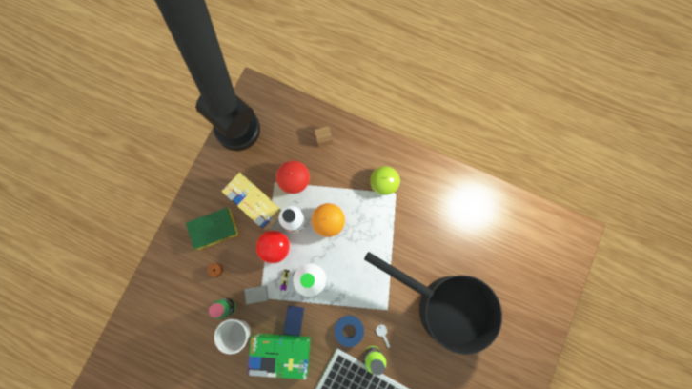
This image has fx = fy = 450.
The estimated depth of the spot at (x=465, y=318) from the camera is one hundred nine centimetres.
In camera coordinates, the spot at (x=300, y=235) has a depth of one hundred eleven centimetres.
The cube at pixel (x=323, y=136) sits one hundred twelve centimetres from the camera.
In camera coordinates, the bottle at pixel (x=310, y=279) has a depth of ninety centimetres.
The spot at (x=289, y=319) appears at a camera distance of one hundred six centimetres.
